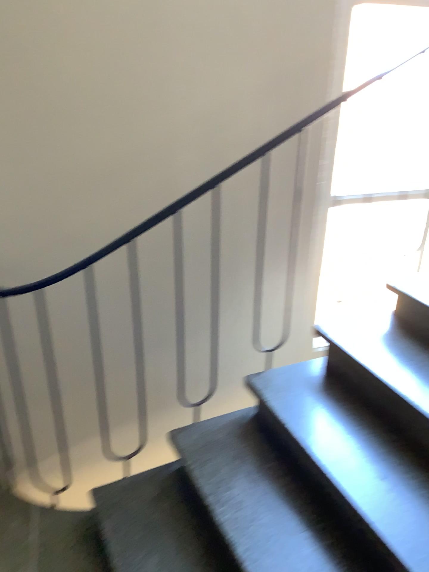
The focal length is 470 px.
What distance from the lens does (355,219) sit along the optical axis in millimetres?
1913

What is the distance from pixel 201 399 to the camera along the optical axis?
90.7 inches

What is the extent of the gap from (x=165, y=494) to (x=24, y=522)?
59cm

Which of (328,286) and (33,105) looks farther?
(328,286)

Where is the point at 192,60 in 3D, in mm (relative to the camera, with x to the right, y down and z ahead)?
(-76, -780, 1687)

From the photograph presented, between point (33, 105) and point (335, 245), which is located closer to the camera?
point (33, 105)

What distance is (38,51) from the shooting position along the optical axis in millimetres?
1524

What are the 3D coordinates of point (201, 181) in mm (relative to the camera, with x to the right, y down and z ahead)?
(-49, -384, 1847)

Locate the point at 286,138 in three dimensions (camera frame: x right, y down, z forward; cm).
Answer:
(26, -50, 168)

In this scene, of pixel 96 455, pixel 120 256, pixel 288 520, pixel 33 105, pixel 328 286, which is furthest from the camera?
pixel 96 455

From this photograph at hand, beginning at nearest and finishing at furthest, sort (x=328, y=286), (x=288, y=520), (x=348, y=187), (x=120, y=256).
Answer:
1. (x=288, y=520)
2. (x=120, y=256)
3. (x=328, y=286)
4. (x=348, y=187)

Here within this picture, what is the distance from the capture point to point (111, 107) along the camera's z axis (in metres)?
1.66

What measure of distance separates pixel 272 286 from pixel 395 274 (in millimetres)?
532

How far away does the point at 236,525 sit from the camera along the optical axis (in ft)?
4.72

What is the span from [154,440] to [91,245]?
1.03 m

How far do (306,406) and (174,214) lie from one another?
2.86ft

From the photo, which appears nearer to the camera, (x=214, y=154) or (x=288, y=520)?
(x=288, y=520)

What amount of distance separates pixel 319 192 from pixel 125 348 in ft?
3.84

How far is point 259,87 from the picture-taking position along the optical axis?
1.80m

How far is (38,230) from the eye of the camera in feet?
5.71

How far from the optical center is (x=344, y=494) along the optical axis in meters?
1.36

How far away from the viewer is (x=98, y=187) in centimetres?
175

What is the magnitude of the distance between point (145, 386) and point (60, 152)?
108 cm
